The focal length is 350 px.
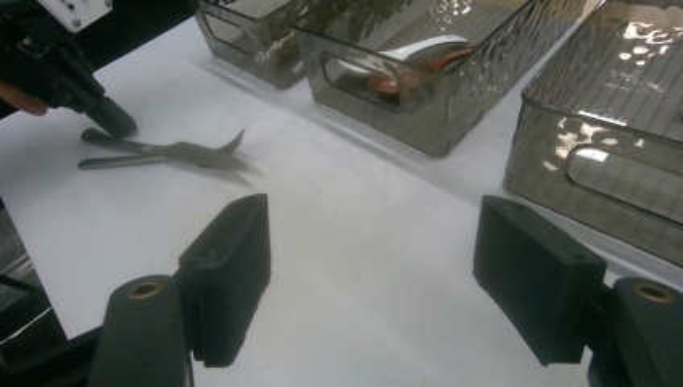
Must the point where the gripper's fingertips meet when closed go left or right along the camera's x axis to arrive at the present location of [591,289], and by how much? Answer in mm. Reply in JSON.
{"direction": "right", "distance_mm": 40}

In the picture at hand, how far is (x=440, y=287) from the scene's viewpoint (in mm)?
209

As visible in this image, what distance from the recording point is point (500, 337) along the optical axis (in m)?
0.186

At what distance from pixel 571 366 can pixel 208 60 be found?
1.504 ft

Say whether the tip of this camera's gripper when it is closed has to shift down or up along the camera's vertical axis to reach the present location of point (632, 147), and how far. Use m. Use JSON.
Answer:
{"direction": "up", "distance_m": 0.030}

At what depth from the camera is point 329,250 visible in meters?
0.238

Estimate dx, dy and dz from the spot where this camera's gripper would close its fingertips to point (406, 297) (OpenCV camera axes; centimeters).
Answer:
(3.1, 5.3, 9.7)

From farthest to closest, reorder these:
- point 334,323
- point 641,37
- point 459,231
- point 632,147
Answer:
point 641,37
point 459,231
point 334,323
point 632,147

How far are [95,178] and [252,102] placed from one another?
166 mm

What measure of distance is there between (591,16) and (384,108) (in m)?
0.148

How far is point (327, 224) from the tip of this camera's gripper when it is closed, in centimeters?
14.1

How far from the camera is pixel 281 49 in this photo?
337mm

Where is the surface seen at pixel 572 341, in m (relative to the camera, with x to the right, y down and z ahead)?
(0.048, 0.030, 0.071)

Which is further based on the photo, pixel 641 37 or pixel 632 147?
pixel 641 37

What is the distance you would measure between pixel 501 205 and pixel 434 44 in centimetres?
29.4

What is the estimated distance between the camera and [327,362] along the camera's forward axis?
19.5 cm

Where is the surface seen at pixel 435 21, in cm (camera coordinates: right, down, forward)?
(10.9, -19.7, 39.6)

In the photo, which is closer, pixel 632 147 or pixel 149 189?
pixel 632 147

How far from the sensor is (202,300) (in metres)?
0.066

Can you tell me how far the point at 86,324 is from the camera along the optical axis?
9.30 inches

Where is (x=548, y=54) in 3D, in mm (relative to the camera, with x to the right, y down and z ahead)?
(196, -133, 327)

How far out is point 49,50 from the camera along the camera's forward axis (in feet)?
0.972

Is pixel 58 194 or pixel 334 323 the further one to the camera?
pixel 58 194

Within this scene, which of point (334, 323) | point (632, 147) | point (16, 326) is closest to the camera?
point (632, 147)

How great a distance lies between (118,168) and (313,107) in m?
0.197

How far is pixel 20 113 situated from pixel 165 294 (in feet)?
1.751

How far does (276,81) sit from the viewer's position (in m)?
0.360
